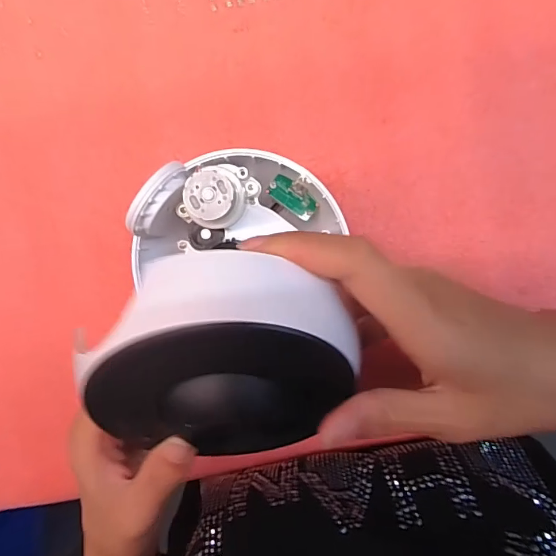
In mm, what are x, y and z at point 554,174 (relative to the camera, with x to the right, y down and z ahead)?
(189, -71, 304)

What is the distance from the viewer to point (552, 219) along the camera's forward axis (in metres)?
0.308

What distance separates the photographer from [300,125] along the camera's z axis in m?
0.307

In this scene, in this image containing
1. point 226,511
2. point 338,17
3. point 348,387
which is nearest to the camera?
point 348,387

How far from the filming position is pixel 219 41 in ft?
1.000

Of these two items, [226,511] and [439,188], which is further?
[439,188]

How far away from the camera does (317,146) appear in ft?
1.007

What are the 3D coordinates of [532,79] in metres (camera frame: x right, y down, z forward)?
(0.170, -0.132, 0.295)

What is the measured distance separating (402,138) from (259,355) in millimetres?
204

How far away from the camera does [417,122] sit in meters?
0.301

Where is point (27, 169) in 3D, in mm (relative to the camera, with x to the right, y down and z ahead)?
(-181, -79, 321)

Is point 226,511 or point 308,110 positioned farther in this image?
point 308,110

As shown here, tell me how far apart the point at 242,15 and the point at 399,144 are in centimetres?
13.8

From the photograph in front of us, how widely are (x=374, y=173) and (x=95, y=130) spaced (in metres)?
0.201

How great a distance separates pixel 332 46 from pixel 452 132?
10.0cm

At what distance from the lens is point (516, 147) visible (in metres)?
0.300

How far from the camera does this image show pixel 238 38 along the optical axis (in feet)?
0.998

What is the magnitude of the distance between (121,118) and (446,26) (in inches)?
9.04

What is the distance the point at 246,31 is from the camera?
30.4 cm

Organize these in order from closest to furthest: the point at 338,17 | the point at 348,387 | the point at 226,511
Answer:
1. the point at 348,387
2. the point at 226,511
3. the point at 338,17

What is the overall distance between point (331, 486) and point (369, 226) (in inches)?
6.72

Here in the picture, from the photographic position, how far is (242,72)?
0.306 metres
